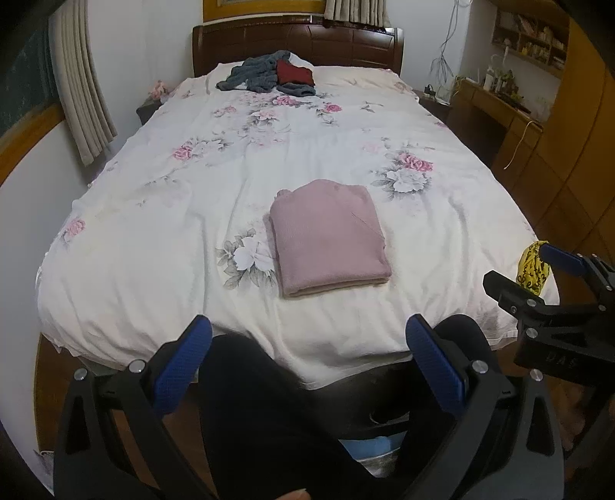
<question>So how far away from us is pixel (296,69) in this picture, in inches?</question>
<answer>47.7</answer>
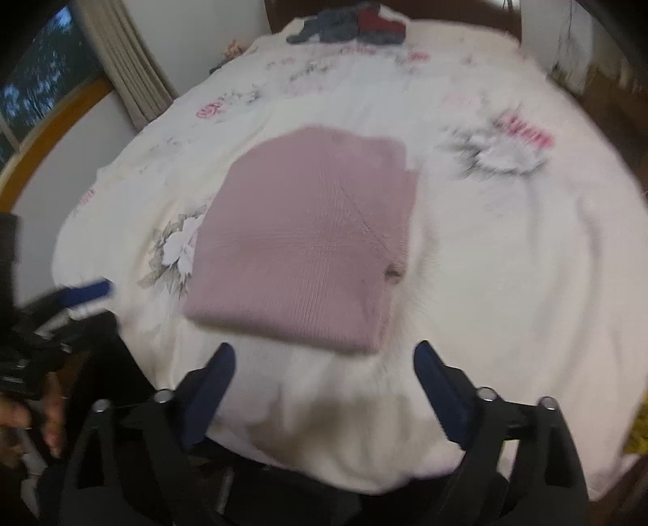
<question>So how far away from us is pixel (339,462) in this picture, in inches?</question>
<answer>7.0</answer>
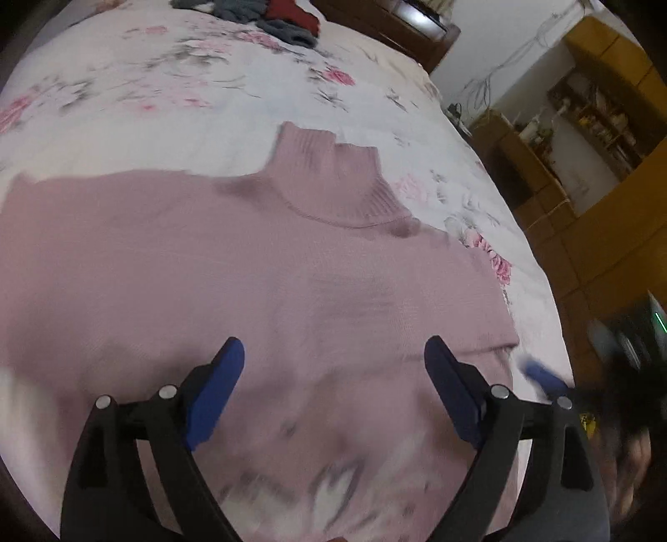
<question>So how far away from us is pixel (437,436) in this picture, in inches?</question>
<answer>6.6</answer>
